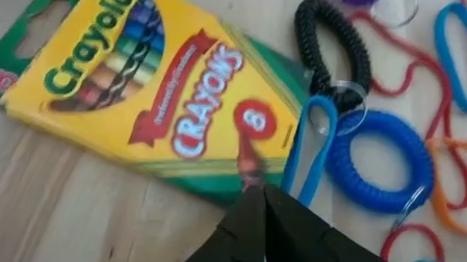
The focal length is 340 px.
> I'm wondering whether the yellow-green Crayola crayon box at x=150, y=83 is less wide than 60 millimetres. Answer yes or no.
No.
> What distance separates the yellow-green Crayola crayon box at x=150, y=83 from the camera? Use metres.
Estimated at 0.121 metres.
